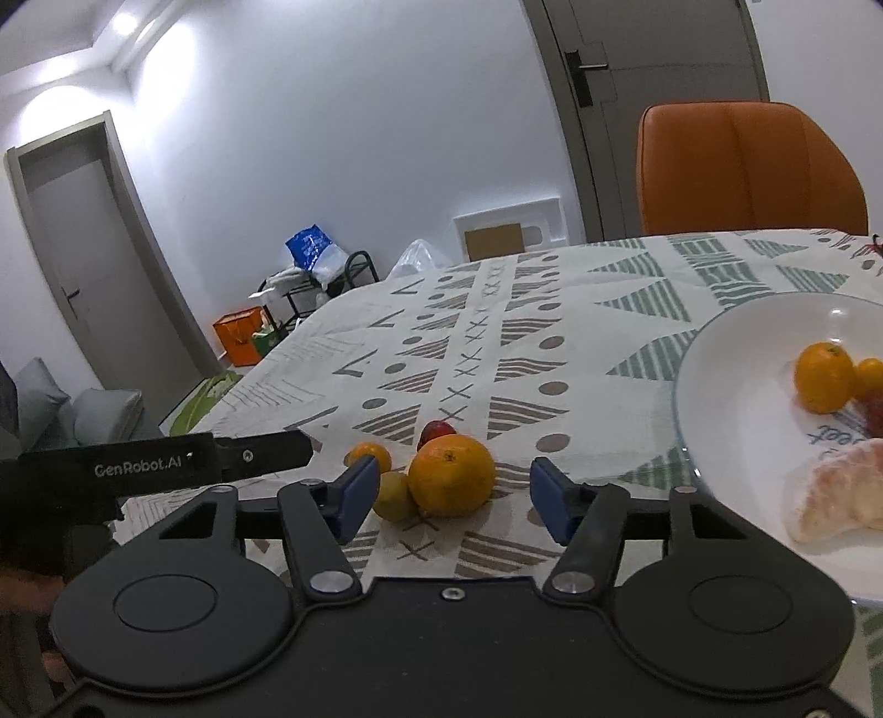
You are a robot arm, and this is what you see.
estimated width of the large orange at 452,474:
42 mm
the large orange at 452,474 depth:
184 mm
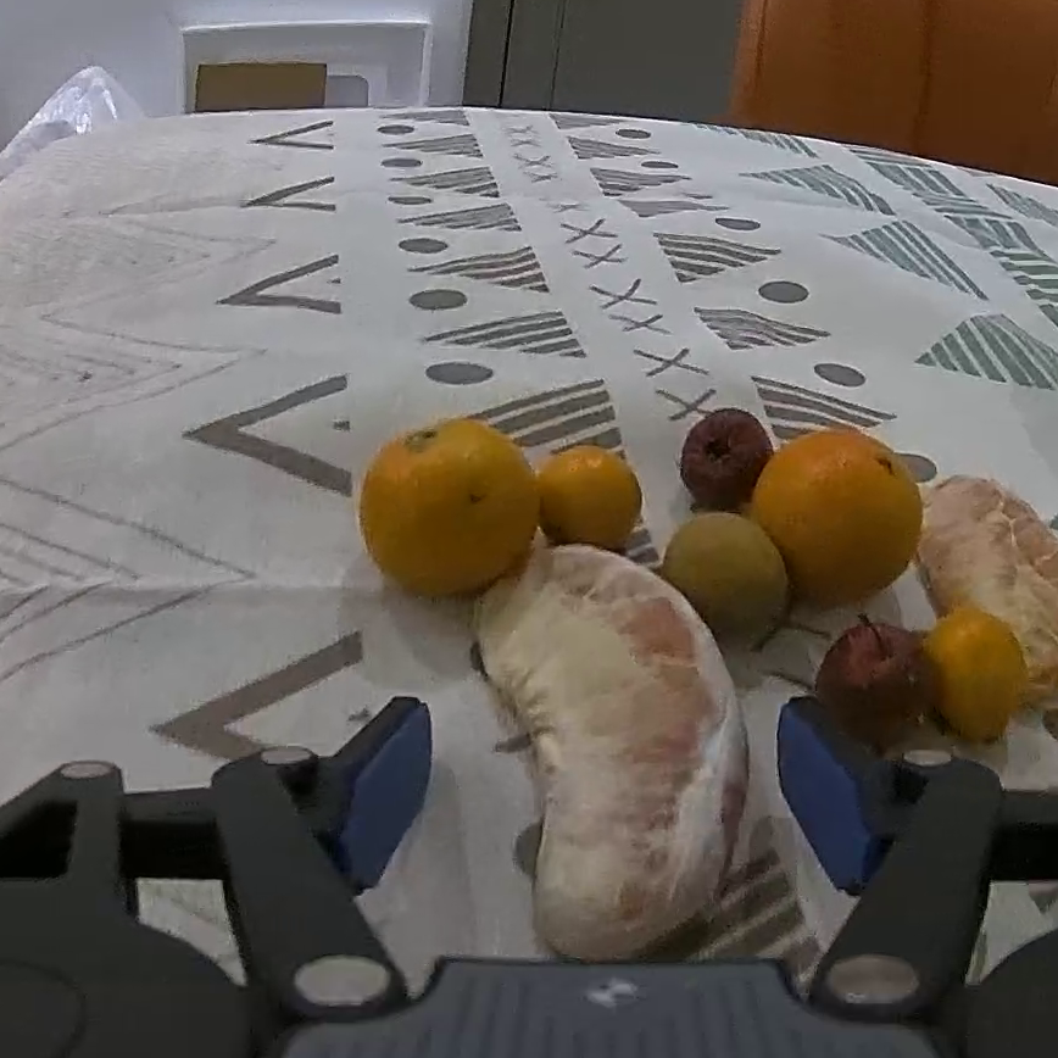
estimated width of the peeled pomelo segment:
37 mm
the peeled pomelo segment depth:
164 mm
